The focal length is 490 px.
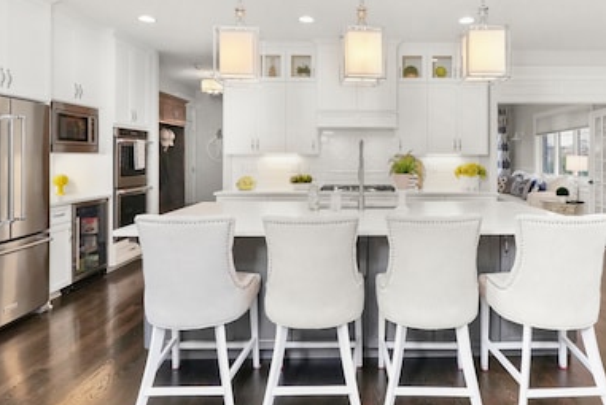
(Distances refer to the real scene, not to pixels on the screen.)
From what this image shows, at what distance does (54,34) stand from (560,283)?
4386 mm

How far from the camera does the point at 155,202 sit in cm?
615

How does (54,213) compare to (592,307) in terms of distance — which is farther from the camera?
(54,213)

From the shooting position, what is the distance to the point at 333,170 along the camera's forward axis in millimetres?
5908

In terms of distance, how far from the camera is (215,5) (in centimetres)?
422

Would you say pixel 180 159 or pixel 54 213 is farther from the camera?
pixel 180 159

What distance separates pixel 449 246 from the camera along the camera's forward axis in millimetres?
2175

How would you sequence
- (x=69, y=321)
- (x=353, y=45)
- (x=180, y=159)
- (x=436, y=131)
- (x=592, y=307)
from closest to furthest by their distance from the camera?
(x=592, y=307), (x=353, y=45), (x=69, y=321), (x=436, y=131), (x=180, y=159)

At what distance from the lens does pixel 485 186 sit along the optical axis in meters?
5.67

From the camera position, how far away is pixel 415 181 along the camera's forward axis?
3616 mm

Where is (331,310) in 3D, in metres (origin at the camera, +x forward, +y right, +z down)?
(2.34, 0.15, 0.49)

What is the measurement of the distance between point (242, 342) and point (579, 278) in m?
1.93

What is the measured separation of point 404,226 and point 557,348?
5.05ft

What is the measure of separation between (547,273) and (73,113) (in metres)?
4.26

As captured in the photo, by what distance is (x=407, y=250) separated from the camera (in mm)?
2222

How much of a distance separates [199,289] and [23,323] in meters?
2.33

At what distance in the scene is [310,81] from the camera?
18.6 feet

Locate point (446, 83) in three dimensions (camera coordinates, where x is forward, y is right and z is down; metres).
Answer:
(5.47, 1.69, -1.40)

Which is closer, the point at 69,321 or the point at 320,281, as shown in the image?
the point at 320,281

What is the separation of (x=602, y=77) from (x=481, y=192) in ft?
7.16

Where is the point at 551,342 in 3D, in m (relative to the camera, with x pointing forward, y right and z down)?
(2.90, 1.52, 0.86)

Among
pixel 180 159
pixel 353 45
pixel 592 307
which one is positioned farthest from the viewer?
pixel 180 159

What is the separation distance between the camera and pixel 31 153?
3900 millimetres
